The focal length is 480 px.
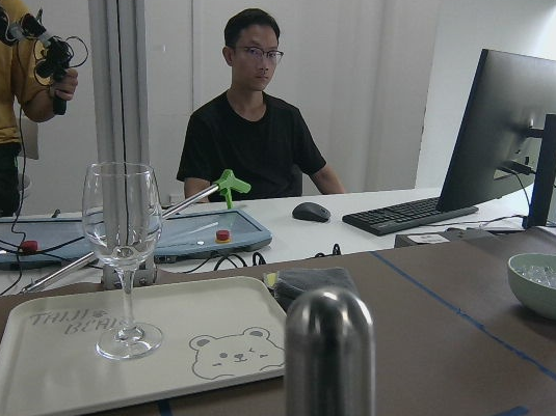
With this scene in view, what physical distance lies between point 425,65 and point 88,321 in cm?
209.3

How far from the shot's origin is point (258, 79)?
1.662 meters

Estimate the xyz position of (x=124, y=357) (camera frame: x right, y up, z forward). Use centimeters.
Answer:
(-15.9, -15.5, 50.3)

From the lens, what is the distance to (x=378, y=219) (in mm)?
1298

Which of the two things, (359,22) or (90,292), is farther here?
(359,22)

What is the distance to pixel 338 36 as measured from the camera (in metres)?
2.790

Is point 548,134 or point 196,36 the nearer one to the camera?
point 548,134

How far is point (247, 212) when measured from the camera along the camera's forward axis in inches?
53.86

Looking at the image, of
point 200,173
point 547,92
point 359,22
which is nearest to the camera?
point 547,92

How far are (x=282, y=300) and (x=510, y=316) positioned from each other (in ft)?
1.005

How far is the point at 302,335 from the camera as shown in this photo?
0.118 meters

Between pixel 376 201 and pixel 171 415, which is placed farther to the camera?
pixel 376 201

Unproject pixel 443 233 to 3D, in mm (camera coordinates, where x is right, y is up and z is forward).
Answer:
(365, -57, 1055)

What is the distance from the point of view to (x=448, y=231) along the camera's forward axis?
3.530 feet

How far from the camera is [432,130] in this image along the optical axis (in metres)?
2.355

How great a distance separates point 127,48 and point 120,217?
22.6 centimetres

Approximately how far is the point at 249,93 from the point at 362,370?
5.496ft

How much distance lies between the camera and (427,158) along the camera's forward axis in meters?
2.394

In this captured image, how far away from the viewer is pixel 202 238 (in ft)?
3.575

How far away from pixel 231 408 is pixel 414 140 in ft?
6.976

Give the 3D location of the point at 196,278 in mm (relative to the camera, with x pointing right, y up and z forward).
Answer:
(-117, -102, 701)

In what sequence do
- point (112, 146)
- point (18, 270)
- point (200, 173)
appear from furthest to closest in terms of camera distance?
point (200, 173), point (18, 270), point (112, 146)

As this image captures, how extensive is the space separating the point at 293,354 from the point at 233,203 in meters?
1.322
